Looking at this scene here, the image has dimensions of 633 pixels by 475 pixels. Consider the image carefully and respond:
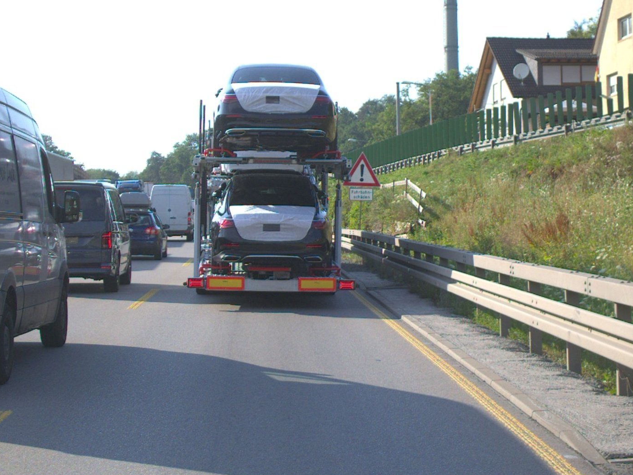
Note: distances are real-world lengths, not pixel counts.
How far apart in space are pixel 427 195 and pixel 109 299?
29399 mm

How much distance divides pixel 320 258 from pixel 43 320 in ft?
29.0

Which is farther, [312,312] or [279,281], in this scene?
[279,281]

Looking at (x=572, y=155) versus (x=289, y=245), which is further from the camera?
(x=572, y=155)

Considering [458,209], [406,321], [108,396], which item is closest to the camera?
[108,396]

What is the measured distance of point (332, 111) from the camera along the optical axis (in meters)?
22.9

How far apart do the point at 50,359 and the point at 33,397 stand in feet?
10.3

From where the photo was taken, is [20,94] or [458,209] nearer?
[20,94]

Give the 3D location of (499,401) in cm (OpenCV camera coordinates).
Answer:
(145, 130, 1249)

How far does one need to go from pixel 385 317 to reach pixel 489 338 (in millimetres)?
4162

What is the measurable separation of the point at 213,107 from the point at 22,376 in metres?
14.0

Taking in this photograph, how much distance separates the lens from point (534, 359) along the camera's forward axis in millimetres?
15586

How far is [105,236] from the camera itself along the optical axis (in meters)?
26.9

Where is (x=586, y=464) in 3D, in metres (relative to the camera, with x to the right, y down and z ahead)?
(1.62, 1.36, 9.49)

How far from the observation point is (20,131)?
1396cm

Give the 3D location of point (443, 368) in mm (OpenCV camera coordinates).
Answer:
(1215, 1248, 15117)

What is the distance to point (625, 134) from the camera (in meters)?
48.8

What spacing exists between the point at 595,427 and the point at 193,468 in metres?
3.03

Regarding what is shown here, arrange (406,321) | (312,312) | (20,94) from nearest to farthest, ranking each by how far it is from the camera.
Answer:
(20,94) → (406,321) → (312,312)

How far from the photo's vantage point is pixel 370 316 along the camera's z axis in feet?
74.0

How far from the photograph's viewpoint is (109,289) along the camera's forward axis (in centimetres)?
2689

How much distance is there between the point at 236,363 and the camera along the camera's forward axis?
15.4 metres

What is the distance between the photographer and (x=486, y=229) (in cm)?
3951
